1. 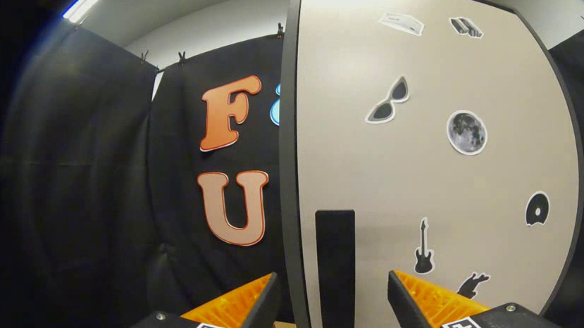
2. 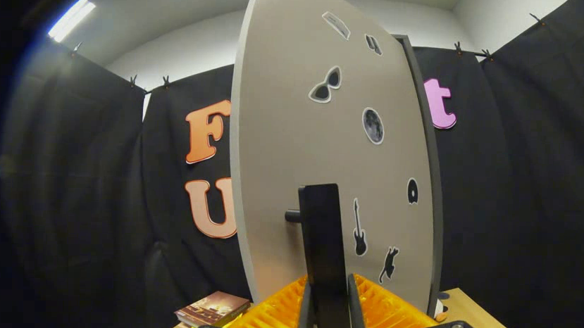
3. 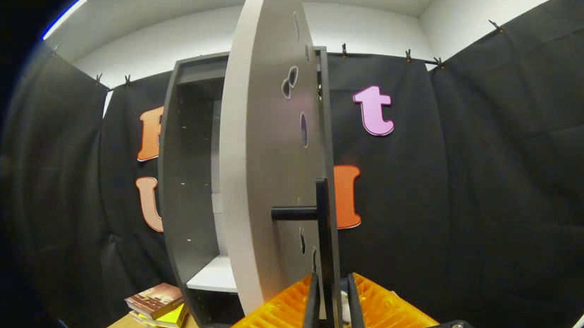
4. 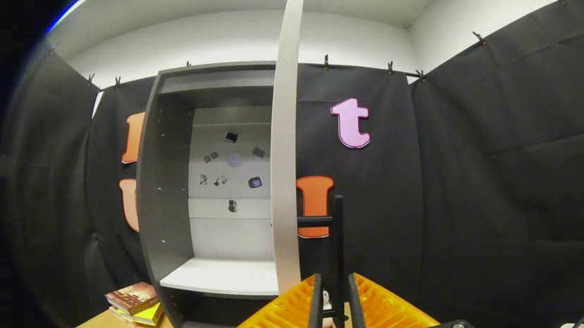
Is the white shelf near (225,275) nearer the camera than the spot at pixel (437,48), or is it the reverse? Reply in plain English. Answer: Of the white shelf near (225,275) and the spot at pixel (437,48), the lower depth value goes to the white shelf near (225,275).
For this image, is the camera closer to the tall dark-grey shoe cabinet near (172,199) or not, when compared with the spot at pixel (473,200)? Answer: yes
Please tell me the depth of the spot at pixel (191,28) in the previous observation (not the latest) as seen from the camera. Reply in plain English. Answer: The spot at pixel (191,28) in the previous observation (not the latest) is at a depth of 1441 mm.
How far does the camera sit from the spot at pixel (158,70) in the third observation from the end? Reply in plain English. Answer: The range from the camera to the spot at pixel (158,70) in the third observation from the end is 1402 mm.
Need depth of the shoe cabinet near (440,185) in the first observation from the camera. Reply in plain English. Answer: The shoe cabinet near (440,185) in the first observation lies at roughly 164 mm from the camera.
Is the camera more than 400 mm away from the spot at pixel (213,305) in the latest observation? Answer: yes
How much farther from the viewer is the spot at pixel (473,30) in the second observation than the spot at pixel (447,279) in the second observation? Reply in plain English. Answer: From the viewpoint, the spot at pixel (473,30) in the second observation is farther than the spot at pixel (447,279) in the second observation by approximately 450 mm.
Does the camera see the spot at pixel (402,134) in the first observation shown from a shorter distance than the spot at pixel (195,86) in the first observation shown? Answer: yes
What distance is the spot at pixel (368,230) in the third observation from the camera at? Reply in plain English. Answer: From the look of it, the spot at pixel (368,230) in the third observation is 970 mm from the camera.
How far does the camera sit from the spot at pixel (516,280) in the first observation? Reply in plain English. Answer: The distance from the camera to the spot at pixel (516,280) in the first observation comes out to 123 mm.
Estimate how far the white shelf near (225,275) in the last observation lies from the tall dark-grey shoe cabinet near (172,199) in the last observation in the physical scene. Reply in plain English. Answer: From the tall dark-grey shoe cabinet near (172,199) in the last observation to the white shelf near (225,275) in the last observation it is 292 mm.
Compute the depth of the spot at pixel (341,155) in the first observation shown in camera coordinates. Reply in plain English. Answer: The camera is separated from the spot at pixel (341,155) in the first observation shown by 191 mm.
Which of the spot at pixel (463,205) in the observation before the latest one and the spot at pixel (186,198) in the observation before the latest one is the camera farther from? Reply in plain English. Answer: Of the pair the spot at pixel (463,205) in the observation before the latest one and the spot at pixel (186,198) in the observation before the latest one, the one farther out is the spot at pixel (463,205) in the observation before the latest one.
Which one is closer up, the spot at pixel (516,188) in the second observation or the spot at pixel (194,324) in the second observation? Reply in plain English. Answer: From the camera's viewpoint, the closer of the spot at pixel (516,188) in the second observation and the spot at pixel (194,324) in the second observation is the spot at pixel (194,324) in the second observation.
